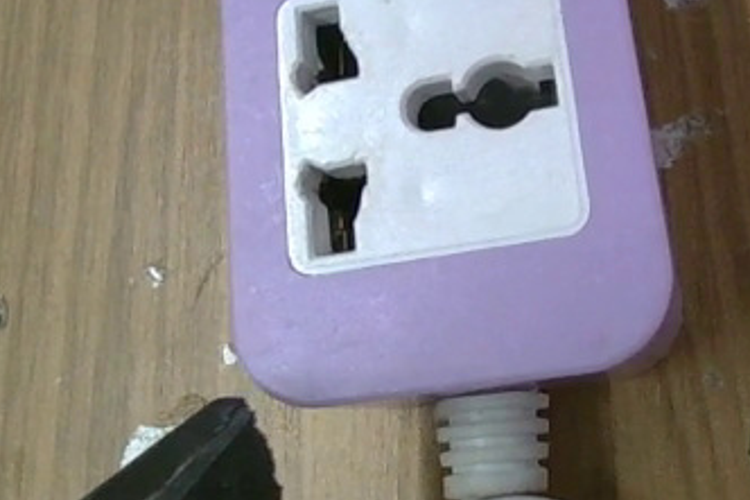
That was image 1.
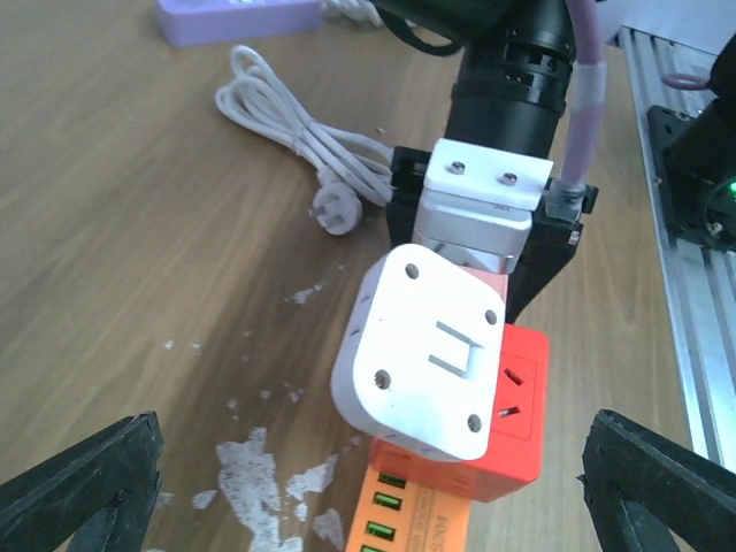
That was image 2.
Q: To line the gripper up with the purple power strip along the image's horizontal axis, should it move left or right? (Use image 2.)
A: Left.
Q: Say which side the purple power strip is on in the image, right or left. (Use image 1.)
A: Right.
